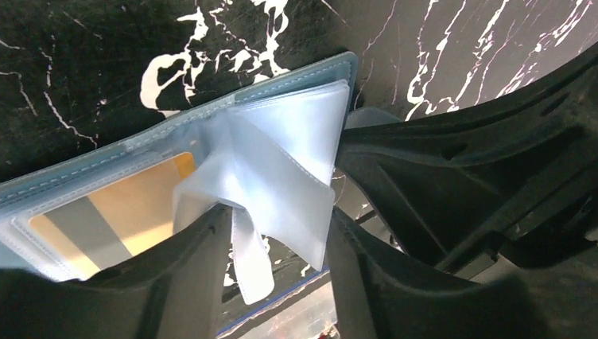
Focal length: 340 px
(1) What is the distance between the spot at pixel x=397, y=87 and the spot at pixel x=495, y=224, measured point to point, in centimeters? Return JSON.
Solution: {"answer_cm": 10.6}
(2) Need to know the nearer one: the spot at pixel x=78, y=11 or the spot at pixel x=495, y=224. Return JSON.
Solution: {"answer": "spot at pixel x=78, y=11"}
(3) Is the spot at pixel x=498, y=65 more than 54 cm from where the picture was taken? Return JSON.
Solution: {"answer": false}
